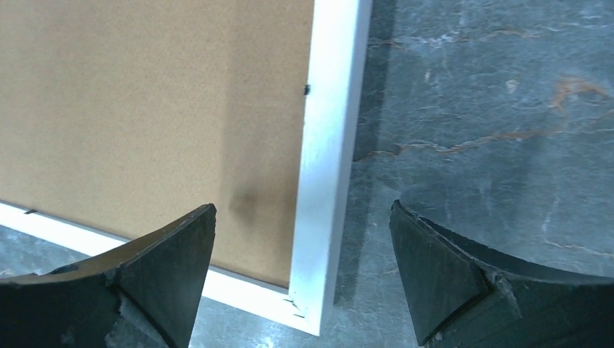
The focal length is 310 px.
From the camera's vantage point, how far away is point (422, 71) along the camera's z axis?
0.138m

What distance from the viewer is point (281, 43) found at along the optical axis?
14.0 centimetres

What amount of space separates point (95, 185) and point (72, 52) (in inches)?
3.13

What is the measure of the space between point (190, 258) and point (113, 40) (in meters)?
0.132

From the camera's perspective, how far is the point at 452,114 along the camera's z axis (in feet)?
0.449

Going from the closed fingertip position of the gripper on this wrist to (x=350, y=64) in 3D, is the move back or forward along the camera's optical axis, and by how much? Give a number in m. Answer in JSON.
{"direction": "back", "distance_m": 0.021}

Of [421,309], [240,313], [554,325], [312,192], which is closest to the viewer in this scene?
[554,325]

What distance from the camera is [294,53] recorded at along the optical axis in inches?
5.48

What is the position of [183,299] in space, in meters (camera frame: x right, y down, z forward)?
(-0.043, 0.044, 0.109)

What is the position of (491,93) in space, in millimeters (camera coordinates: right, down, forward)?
(78, -34, 130)

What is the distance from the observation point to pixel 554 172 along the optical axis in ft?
0.418

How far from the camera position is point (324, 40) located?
0.131m

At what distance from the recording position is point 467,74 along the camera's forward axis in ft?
0.432

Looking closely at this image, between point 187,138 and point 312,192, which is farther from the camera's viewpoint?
point 187,138

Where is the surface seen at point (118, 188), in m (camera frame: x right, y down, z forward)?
(-0.114, 0.008, 0.189)

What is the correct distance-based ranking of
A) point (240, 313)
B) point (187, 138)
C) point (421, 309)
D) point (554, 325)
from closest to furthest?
point (554, 325) → point (421, 309) → point (187, 138) → point (240, 313)

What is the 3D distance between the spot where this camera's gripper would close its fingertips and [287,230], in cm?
1.5

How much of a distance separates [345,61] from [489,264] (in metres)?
0.091

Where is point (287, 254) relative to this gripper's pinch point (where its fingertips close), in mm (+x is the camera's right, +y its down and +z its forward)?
(-8, 24, 9)

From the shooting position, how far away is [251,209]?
16.2 centimetres

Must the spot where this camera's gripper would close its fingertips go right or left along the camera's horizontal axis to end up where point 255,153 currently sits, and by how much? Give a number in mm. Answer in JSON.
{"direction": "left", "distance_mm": 23}

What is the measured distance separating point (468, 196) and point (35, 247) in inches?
13.22

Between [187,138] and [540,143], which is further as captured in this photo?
[187,138]

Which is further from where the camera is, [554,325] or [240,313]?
[240,313]

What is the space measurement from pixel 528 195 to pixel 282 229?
0.364 ft

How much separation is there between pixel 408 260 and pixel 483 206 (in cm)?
4.7

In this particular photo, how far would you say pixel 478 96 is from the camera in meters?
0.132
